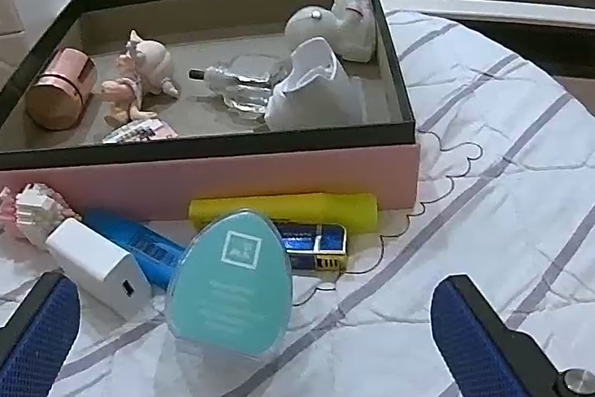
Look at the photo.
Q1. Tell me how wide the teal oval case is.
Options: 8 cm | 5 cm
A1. 5 cm

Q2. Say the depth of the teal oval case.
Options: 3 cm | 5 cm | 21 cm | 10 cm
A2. 21 cm

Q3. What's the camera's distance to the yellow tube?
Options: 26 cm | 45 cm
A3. 26 cm

